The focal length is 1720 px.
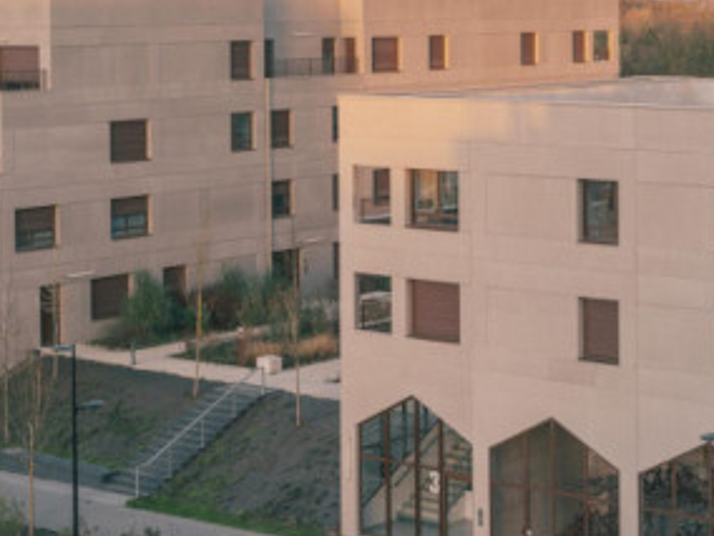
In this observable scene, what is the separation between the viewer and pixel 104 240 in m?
56.2

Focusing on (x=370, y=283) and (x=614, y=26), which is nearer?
(x=370, y=283)

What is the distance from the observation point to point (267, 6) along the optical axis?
201ft

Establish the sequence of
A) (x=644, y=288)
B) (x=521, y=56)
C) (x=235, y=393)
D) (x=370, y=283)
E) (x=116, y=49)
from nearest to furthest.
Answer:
1. (x=644, y=288)
2. (x=370, y=283)
3. (x=235, y=393)
4. (x=116, y=49)
5. (x=521, y=56)

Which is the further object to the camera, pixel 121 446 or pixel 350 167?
pixel 121 446

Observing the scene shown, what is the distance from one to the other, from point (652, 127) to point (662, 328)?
3.97 m

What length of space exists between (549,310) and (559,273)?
823 millimetres

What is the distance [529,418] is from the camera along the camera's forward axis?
1409 inches

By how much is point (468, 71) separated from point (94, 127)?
17880 mm

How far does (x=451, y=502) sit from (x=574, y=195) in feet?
24.8

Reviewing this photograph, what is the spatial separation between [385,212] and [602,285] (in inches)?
264

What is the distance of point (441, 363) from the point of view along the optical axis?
37461mm

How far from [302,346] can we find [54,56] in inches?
476

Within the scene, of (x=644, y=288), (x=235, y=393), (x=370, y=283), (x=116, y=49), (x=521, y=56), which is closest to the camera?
(x=644, y=288)

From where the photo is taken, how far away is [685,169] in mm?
32872

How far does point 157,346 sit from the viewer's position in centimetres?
5499

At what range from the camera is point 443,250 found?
37.4 m

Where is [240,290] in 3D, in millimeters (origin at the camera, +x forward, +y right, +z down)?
(58157, -3826, 727)

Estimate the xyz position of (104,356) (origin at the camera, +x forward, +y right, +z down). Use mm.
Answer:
(53515, -7539, 2616)

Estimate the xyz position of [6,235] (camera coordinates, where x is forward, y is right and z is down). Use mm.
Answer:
(53540, -10467, -1033)

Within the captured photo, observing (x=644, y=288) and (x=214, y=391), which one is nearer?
(x=644, y=288)

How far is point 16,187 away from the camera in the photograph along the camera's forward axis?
53.7 metres

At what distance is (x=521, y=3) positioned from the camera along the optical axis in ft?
229
